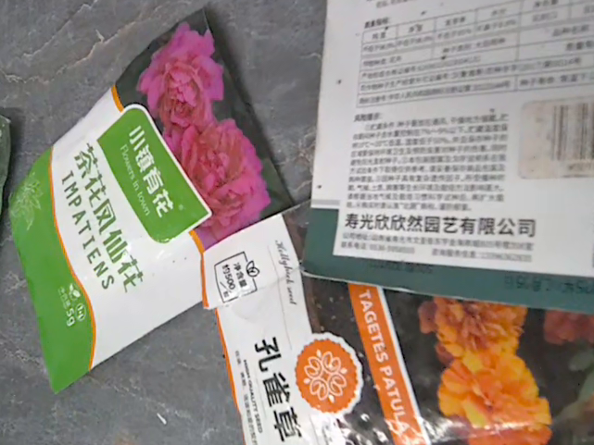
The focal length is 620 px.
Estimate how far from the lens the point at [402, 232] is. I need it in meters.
0.206m
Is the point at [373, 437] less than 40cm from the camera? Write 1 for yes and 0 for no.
1
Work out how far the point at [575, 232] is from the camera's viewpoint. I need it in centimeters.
18.4cm
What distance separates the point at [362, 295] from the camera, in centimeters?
20.9cm
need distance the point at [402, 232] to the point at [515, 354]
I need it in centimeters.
4.6cm
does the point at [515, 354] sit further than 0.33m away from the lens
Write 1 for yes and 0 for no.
0
